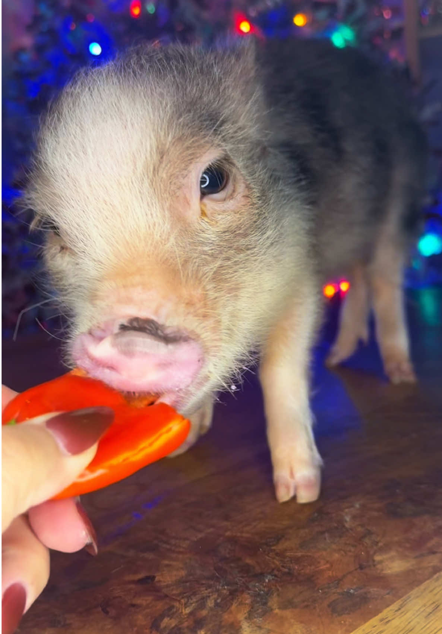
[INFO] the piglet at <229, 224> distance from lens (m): 0.379
